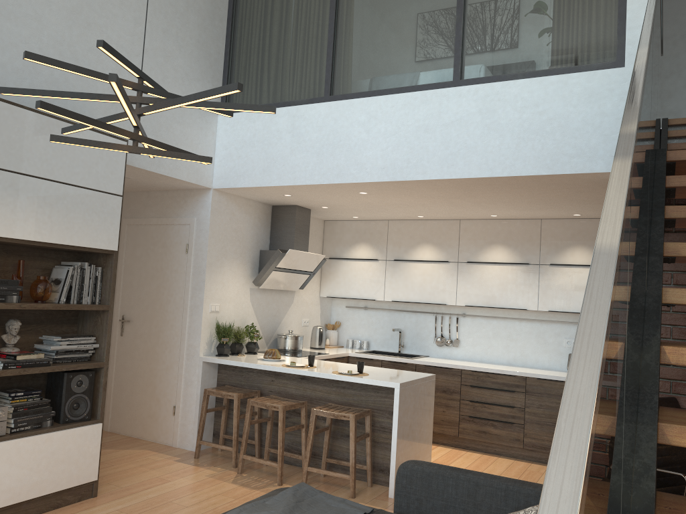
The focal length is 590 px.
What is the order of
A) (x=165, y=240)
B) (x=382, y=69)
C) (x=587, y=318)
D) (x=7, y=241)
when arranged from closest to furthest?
(x=587, y=318), (x=7, y=241), (x=382, y=69), (x=165, y=240)

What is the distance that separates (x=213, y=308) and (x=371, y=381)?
1.79 meters

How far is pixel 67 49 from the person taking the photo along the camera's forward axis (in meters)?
4.17

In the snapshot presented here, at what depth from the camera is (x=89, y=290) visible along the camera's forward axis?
4.10m

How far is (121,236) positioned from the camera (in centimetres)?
603

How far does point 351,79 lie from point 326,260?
278 cm

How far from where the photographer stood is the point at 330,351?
667 cm

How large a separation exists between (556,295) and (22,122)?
4.88 metres

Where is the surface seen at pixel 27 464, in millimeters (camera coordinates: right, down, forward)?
(-1912, 1258, 3605)

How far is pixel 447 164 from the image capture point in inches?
175

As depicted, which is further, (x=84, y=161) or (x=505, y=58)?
(x=505, y=58)

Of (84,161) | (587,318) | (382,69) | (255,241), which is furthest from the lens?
(255,241)

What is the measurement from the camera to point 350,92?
496cm

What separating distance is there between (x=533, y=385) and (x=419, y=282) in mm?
1663

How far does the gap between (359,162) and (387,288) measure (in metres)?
2.37

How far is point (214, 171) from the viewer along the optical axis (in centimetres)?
553

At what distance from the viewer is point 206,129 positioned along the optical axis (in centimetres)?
543

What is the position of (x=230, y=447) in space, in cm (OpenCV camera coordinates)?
(-95, 160, 498)

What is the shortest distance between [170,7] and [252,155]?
4.58 feet

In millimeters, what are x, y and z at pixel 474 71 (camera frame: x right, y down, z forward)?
(988, -1396, 4460)

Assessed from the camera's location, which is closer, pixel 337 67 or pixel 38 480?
pixel 38 480

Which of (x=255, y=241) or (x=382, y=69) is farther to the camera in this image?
(x=255, y=241)

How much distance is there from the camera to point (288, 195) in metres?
5.60
